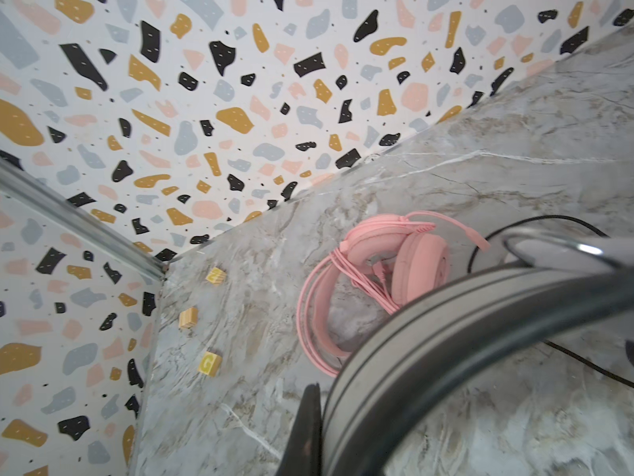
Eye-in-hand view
**What's the z-distance of the point at <29, 404> from the camera? I need it in cm.**
39.7 cm

**how far the point at <444, 436> from the point at <29, 404>
I need it in cm.**
56.4 cm

**Estimate the real-world distance between the point at <228, 118> and the point at <148, 340>. I need it in cm.**
47.4 cm

**Say the depth of the point at <148, 340>. I need it in cm.**
60.3 cm

**From the camera's point of view, is the point at <534, 221> or the point at <228, 118> farther away?**
The point at <228, 118>

**how far is it the point at <534, 221> to the point at <244, 371>
I need it in cm.**
47.8 cm

